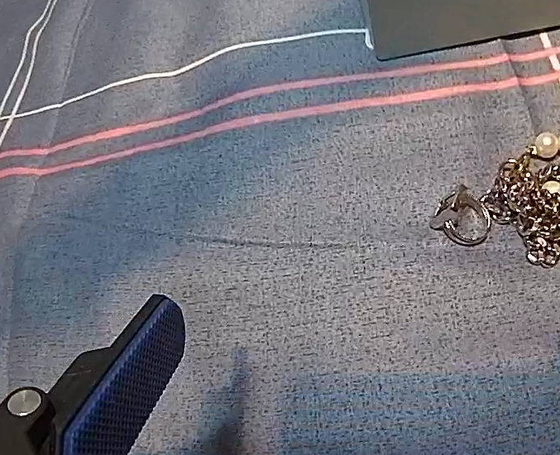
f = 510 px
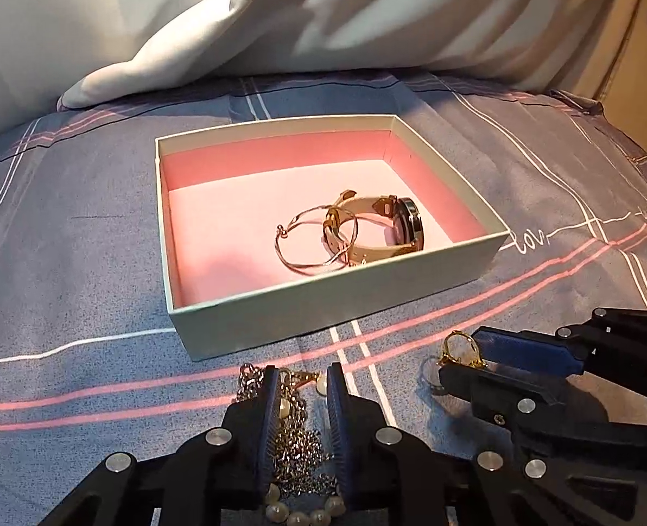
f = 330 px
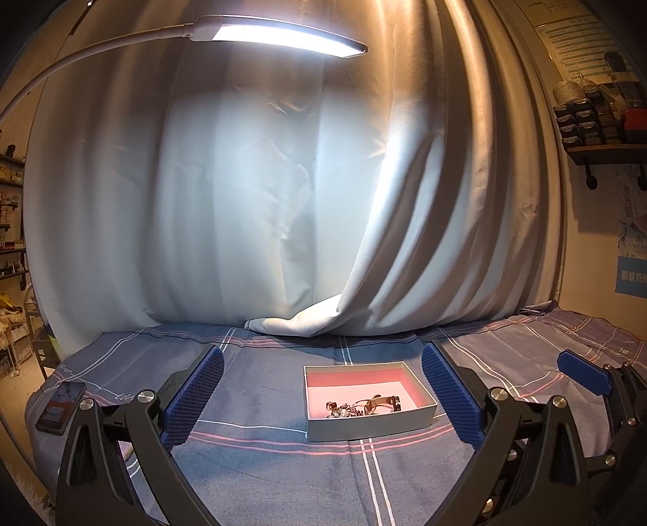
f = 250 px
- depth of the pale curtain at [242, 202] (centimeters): 51.1
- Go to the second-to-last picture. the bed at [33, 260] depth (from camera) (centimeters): 18.0
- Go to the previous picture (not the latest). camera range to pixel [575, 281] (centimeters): 22.8
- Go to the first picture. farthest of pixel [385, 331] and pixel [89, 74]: pixel [89, 74]
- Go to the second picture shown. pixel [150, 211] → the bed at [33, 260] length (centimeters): 10.3
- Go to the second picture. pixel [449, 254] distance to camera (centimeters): 17.3
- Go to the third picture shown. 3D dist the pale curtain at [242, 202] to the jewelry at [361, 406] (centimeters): 47.4
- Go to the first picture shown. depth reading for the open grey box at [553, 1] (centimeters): 17.8
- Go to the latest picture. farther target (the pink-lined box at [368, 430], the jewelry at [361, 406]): jewelry
